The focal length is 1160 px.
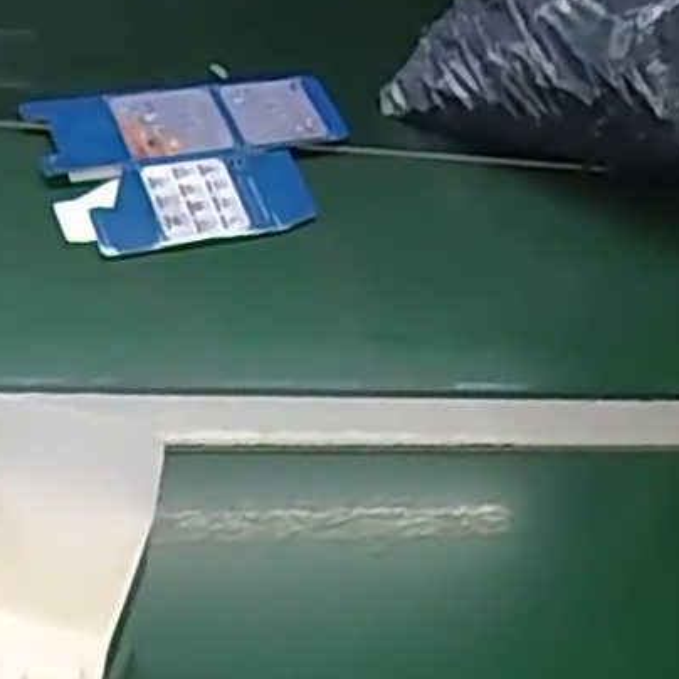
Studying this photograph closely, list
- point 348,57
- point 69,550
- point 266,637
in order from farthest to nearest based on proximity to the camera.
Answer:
point 348,57, point 266,637, point 69,550

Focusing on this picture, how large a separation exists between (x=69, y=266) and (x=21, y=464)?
0.28m

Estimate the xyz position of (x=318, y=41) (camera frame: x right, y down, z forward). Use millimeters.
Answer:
(-17, -250, 979)

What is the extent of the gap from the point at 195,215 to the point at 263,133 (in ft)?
0.33

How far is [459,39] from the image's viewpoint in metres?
0.92

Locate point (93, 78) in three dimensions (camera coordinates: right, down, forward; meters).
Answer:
(-0.210, -0.224, 1.009)

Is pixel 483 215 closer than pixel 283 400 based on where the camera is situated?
No

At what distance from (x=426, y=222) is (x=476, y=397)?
307 mm

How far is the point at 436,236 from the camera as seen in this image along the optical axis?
3.471 ft

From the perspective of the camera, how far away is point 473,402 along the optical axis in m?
0.78

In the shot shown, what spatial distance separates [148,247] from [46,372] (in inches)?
4.73

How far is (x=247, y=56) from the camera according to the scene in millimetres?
996

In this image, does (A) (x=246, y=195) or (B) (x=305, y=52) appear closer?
(A) (x=246, y=195)

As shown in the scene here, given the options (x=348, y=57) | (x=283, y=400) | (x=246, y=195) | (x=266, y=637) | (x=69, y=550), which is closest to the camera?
(x=69, y=550)

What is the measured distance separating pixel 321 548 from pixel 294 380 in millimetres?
127

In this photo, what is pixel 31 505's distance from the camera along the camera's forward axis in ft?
1.77

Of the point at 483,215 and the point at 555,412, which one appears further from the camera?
the point at 483,215

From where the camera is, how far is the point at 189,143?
2.816 ft

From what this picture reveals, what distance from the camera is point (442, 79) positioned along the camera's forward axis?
92.1 centimetres

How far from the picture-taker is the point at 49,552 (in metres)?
0.55

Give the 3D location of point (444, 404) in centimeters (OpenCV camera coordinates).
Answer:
(7.1, 4.3, 77.6)

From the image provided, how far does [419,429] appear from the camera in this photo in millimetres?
759

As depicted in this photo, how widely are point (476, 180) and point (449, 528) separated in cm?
40.8
